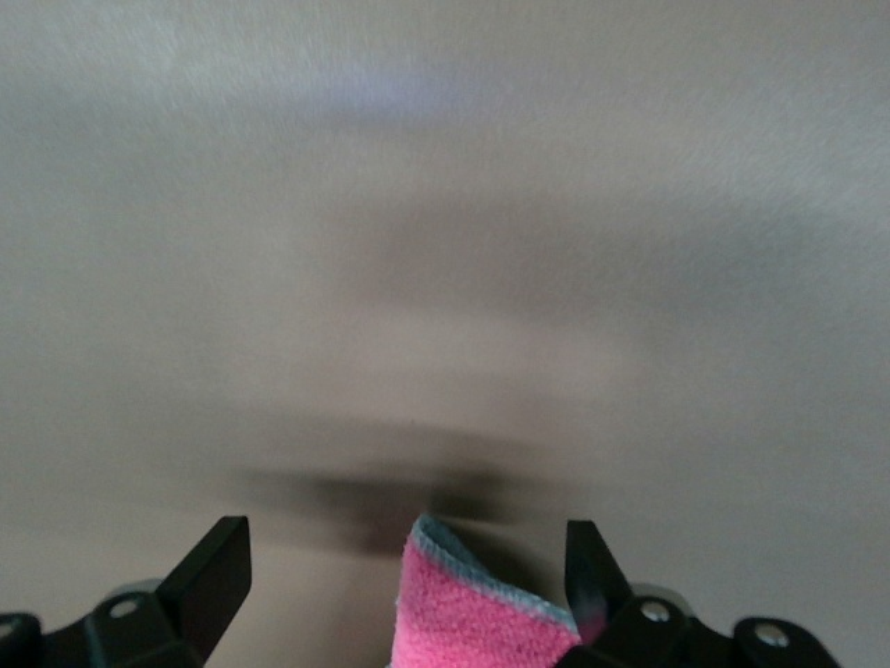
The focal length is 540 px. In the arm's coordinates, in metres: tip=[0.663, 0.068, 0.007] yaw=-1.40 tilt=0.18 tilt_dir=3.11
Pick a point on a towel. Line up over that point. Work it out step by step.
Towel: at (462, 618)
Spot straight below the gripper: (413, 532)
Gap right in the image ≈ 0.015 m
Gap up in the image ≈ -0.015 m
Image right, in the arm's axes = (cos(yaw), sin(yaw)) = (cos(-1.40), sin(-1.40)) = (0.170, -0.985)
Image up, in the arm's axes = (-sin(yaw), cos(yaw)) = (0.985, 0.170)
Move = gap right × image right + gap up × image up = 0.015 × (0.170, -0.985) + (-0.015) × (0.985, 0.170) = (-0.012, -0.017) m
Goal = tip + move = (0.663, 0.068) + (-0.012, -0.017) = (0.651, 0.051) m
Distance to move = √((-0.012)² + (-0.017)²) = 0.021 m
Lined up before moving (within 0.02 m)? 0.021 ≥ 0.02, so no
